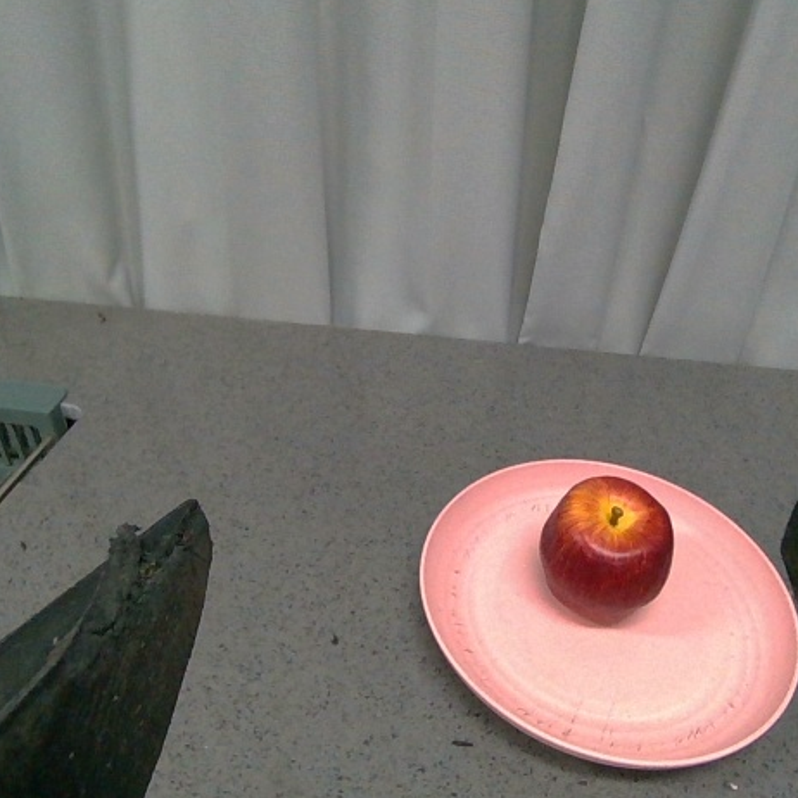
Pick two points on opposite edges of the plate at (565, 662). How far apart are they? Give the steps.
Actual span ≈ 22.4 cm
Opposite edges: (432, 525), (789, 703)
Span in the image = √((789 - 432)² + (703 - 525)²) = 399 px
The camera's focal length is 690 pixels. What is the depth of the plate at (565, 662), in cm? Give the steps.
Distance from the camera = focal length × actual span / span in the image = 690 × 22.4 / 399 = 38.7 cm
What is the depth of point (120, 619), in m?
0.074
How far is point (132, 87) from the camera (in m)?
0.637
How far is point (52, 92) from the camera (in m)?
0.647
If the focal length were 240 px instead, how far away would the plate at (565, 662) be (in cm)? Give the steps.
Distance from the camera = focal length × actual span / span in the image = 240 × 22.4 / 399 = 13.5 cm
